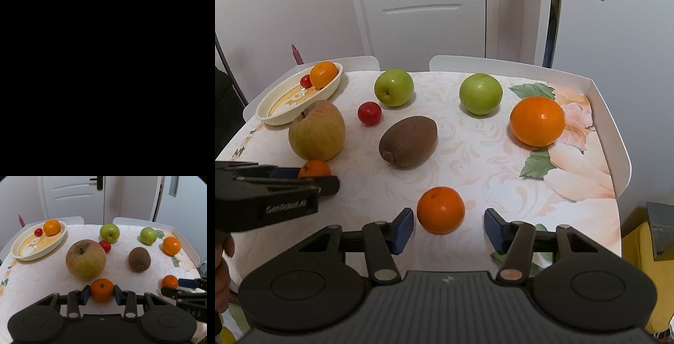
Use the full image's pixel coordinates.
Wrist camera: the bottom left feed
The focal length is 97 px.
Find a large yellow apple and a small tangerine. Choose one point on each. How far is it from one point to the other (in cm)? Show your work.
Large yellow apple: at (85, 259), depth ~ 14.1 cm
Small tangerine: at (101, 289), depth ~ 13.3 cm
Difference in the image plane ~ 4.9 cm
Depth difference = 14.1 - 13.3 = 0.8 cm
Distance = sqrt(difference in the image plane**2 + depth difference**2) = sqrt(4.9**2 + 0.8**2) = 5.0 cm
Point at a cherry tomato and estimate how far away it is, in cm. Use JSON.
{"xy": [38, 232], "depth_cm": 26.8}
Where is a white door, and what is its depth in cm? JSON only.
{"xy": [77, 195], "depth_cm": 88.4}
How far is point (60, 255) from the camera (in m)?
0.226
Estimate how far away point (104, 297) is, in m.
0.131
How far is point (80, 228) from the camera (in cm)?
31.1
